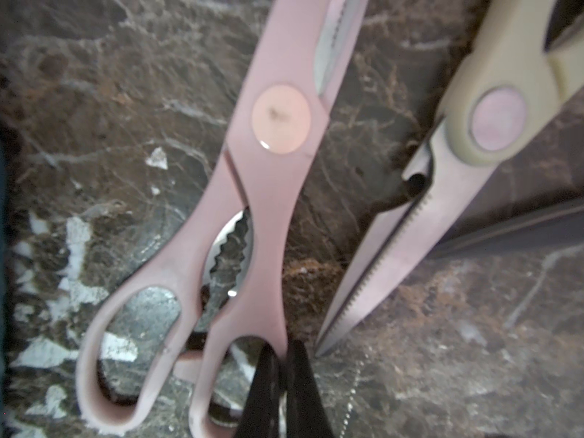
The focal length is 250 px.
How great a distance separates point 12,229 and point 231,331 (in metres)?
0.079

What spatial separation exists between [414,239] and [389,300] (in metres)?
0.026

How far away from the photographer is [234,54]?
0.069 meters

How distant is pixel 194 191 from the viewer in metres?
0.078

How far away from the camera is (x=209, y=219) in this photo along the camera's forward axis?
74 millimetres

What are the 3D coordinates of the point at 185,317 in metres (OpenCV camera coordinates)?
(-0.037, 0.032, 0.083)

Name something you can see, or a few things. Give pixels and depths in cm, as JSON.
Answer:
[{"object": "pink scissors", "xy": [269, 170], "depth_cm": 7.1}]

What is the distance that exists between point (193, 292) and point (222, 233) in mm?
22

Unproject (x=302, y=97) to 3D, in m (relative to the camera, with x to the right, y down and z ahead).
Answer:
(0.003, -0.031, 0.066)

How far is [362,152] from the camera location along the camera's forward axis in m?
0.080

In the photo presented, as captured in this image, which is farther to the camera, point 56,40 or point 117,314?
point 117,314

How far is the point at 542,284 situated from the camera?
0.326ft

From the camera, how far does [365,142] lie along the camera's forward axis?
80 mm

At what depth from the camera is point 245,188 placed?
0.072 m

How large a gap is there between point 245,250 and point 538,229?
0.097 m

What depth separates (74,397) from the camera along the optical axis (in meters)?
0.093

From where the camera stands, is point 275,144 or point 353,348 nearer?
point 275,144
